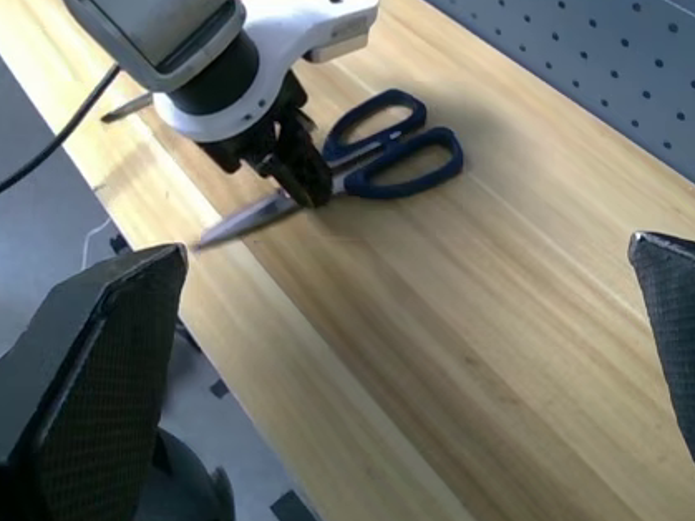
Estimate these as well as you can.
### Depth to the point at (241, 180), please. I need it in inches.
Roughly 17.0 inches

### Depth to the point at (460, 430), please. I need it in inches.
Roughly 13.1 inches

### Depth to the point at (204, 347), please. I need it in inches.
Roughly 14.5 inches

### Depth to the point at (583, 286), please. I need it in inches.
Roughly 14.4 inches

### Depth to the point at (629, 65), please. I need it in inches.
Roughly 15.8 inches

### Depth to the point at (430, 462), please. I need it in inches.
Roughly 12.8 inches

